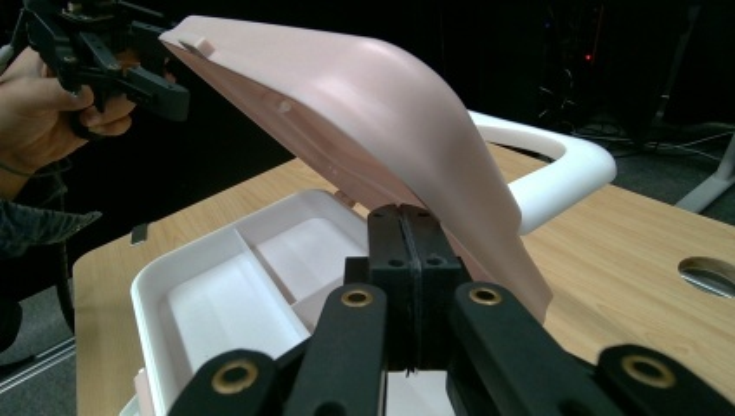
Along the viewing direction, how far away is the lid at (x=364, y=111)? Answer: approximately 8.6 centimetres
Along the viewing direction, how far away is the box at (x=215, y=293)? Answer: approximately 26.9 centimetres
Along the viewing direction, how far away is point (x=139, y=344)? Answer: approximately 38.3 centimetres
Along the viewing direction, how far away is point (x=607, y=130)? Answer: approximately 176.8 centimetres
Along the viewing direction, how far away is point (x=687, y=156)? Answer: approximately 154.4 centimetres
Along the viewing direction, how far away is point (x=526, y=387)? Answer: approximately 4.9 centimetres
